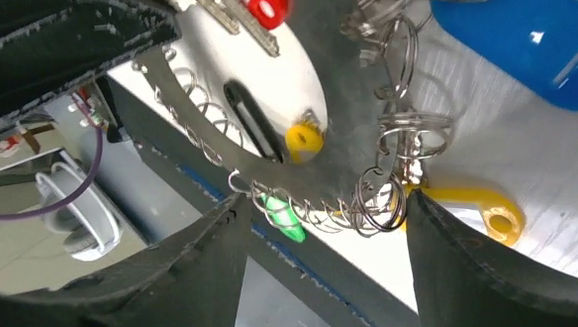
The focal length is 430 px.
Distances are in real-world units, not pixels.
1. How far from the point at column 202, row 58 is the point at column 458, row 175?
That's roughly 0.127 meters.
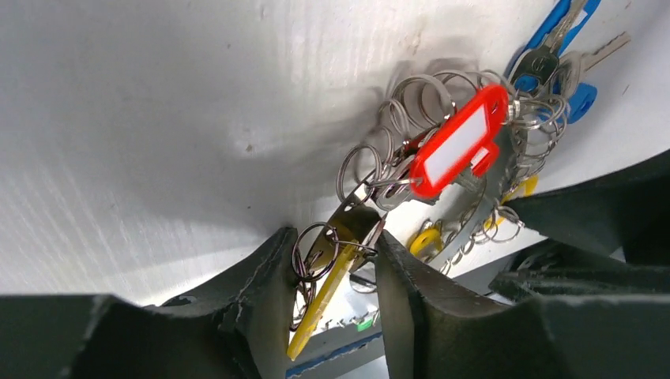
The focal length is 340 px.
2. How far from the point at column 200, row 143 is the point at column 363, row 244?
That's roughly 0.071 meters.
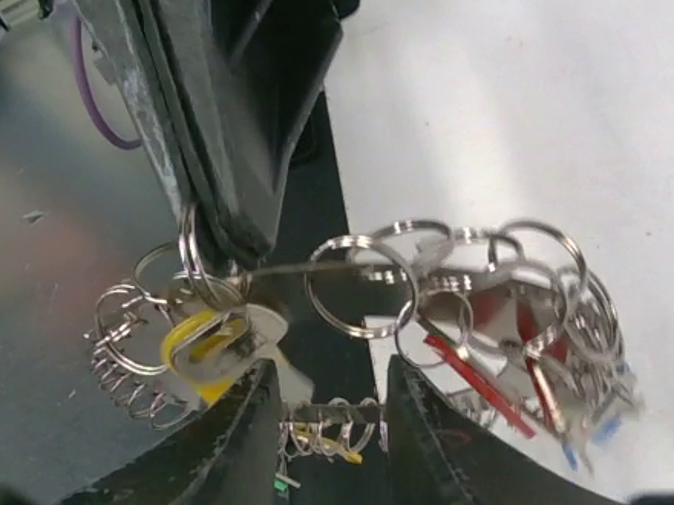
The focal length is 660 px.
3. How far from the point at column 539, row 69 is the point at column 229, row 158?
That's roughly 0.377 meters.
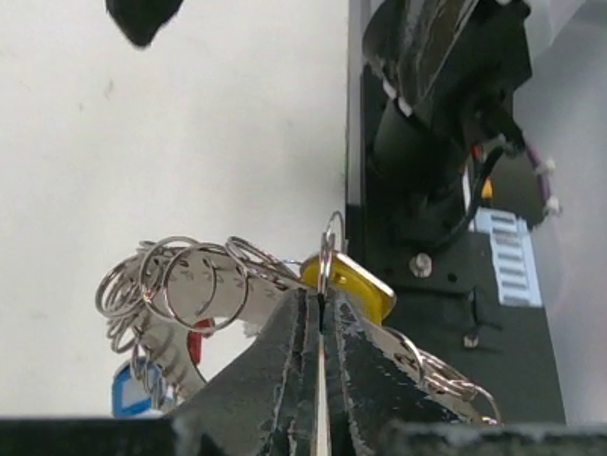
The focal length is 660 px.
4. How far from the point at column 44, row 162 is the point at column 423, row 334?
That's roughly 0.254 meters.
